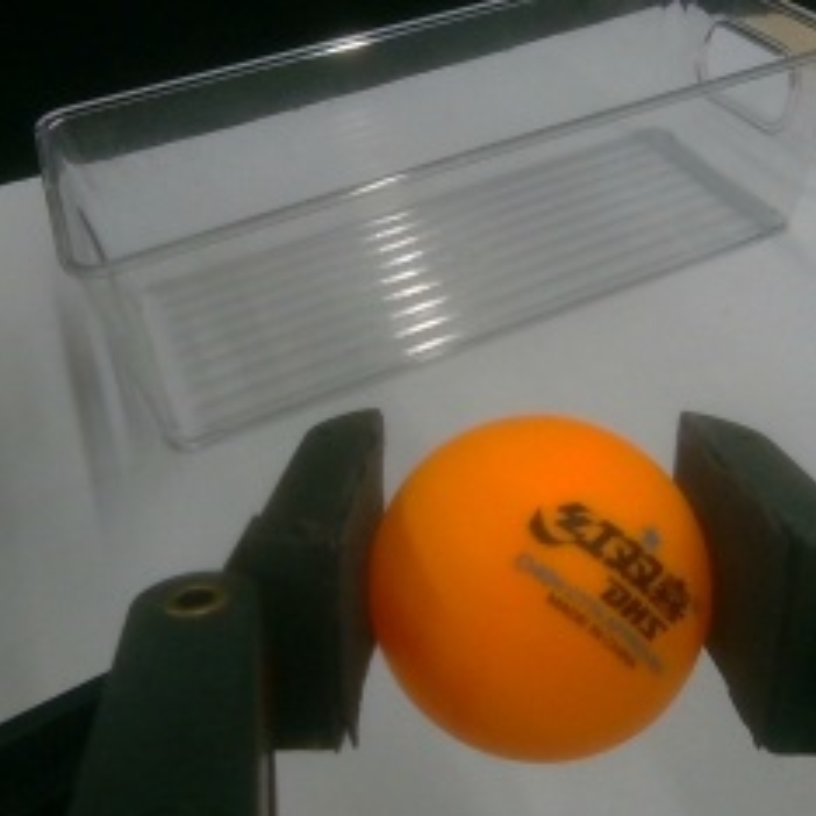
1. From this photo, how wide is the orange ball at x=538, y=570? No need to be exact. Reply in plain English.
The width across the orange ball at x=538, y=570 works out to 3 cm.
2. At what distance from the camera does the orange ball at x=538, y=570 appear? No need to be exact. Reply in plain English.
The camera's distance to the orange ball at x=538, y=570 comes out to 7 cm.
